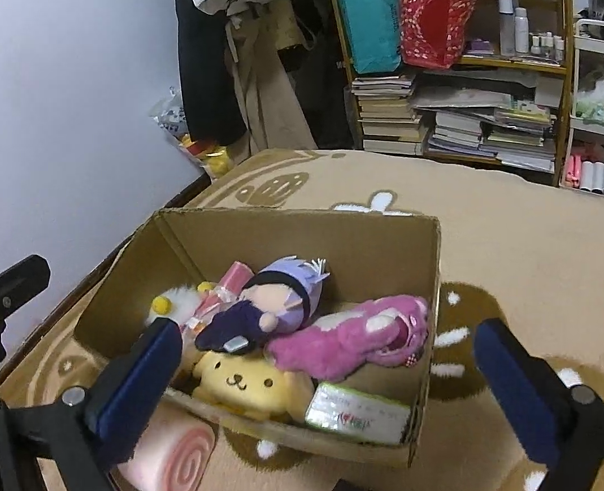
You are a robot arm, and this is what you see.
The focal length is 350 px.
1. Do you see a purple-haired doll anywhere? (Y/N)
Y
2. Is there a yellow dog plush in view? (Y/N)
Y
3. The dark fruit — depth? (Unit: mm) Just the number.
No dark fruit in this image
4. Is it more than 300 mm from the camera to the green-white pack? (Y/N)
N
5. Where in the image can you see the pink swirl cushion?
[169, 461]
6. Could you estimate how much farther pixel [92, 156] is from the camera than pixel [552, 391]? (Unit: mm) Just the number.
936
